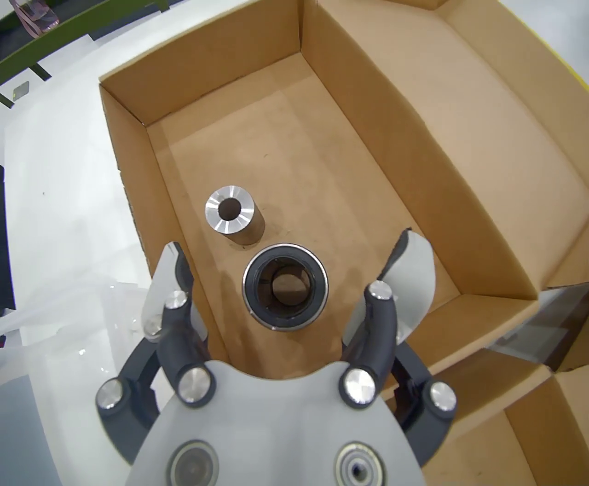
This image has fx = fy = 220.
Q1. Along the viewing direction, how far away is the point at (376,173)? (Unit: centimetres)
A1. 20.5

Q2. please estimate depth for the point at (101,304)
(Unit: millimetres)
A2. 212

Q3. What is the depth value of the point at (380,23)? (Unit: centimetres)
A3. 18.6

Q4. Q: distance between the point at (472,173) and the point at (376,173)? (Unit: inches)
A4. 3.2

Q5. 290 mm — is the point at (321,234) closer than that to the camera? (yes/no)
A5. yes

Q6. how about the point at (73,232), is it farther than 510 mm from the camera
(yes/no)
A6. no

